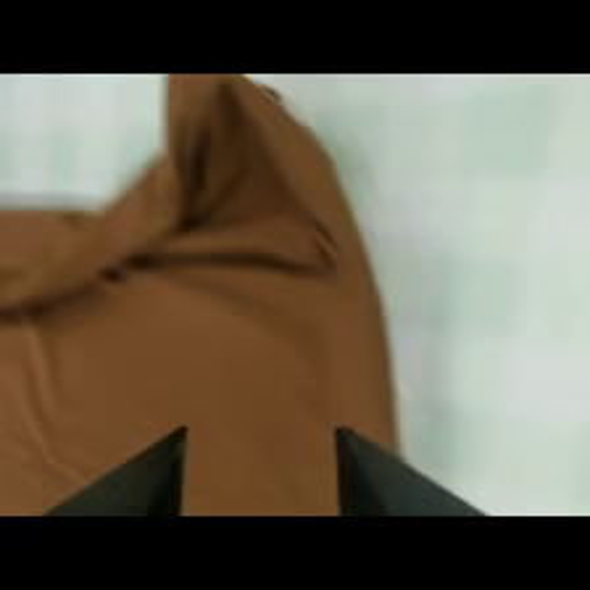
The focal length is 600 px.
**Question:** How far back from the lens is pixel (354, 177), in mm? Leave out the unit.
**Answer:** 314

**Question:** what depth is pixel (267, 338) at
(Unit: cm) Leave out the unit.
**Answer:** 33.3

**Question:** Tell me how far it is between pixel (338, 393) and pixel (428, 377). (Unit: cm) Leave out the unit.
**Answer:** 4.6

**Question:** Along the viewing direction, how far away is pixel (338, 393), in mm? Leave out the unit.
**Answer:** 318

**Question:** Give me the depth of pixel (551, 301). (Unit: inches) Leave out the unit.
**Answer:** 10.6

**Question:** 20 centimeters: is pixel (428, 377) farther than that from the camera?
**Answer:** yep

